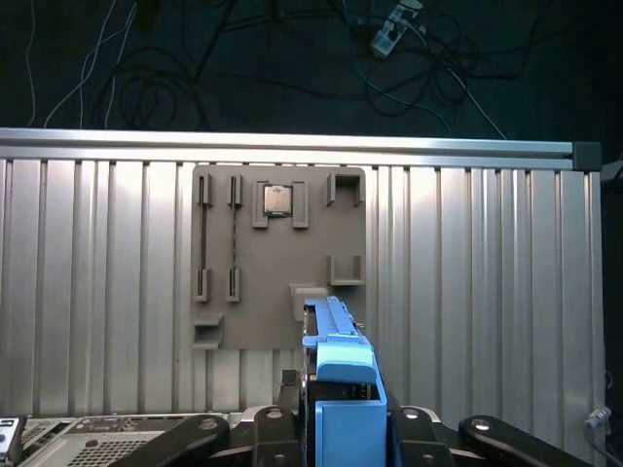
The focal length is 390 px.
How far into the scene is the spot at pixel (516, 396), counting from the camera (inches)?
18.8 in.
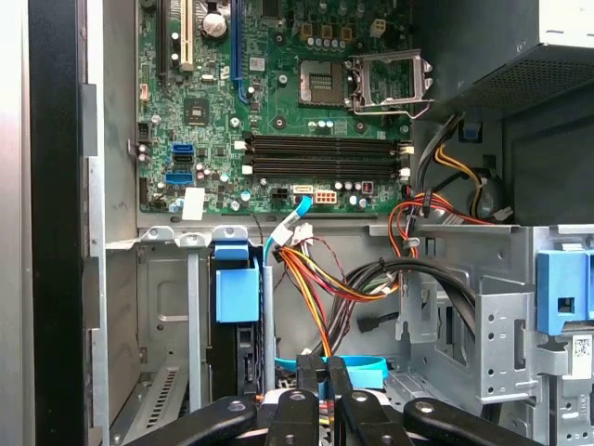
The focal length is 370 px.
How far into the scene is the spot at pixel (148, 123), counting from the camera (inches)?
11.7 in.
